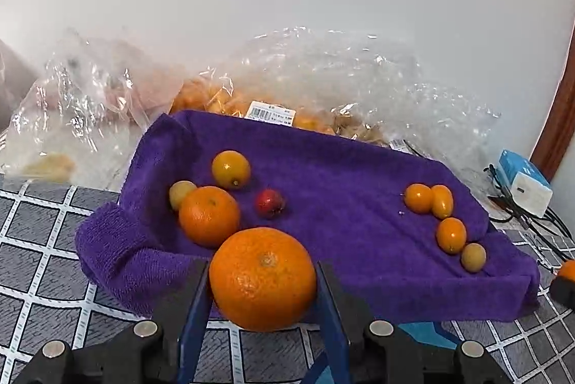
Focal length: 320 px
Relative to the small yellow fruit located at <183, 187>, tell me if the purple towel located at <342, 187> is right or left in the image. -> Right.
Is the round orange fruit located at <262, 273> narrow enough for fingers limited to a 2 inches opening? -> Yes.
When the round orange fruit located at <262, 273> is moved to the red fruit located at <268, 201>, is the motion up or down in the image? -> Up.
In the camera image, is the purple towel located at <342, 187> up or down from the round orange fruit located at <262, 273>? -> Up.
